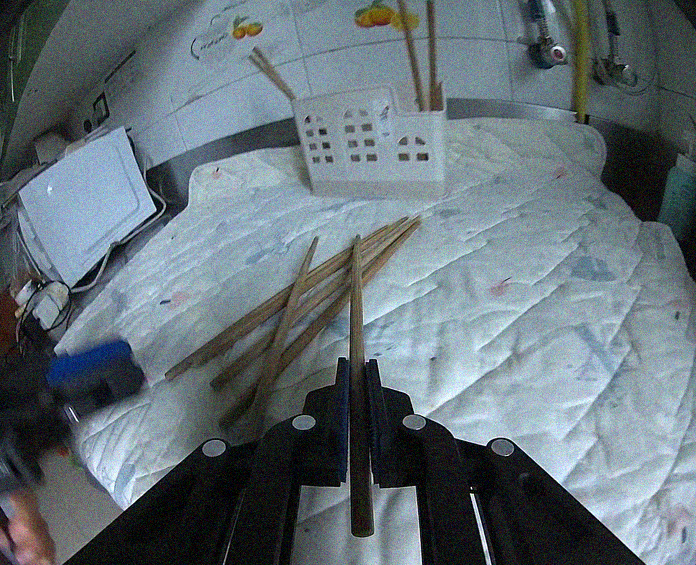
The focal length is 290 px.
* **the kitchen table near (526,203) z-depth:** 283 mm
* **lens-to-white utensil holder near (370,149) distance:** 316 mm
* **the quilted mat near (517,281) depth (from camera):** 187 mm
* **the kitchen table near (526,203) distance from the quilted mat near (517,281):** 156 mm
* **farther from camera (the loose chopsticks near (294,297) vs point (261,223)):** point (261,223)
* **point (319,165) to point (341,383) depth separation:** 265 mm
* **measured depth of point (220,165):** 504 mm
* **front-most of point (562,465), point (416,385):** point (562,465)
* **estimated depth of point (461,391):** 134 mm
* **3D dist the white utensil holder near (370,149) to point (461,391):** 283 mm
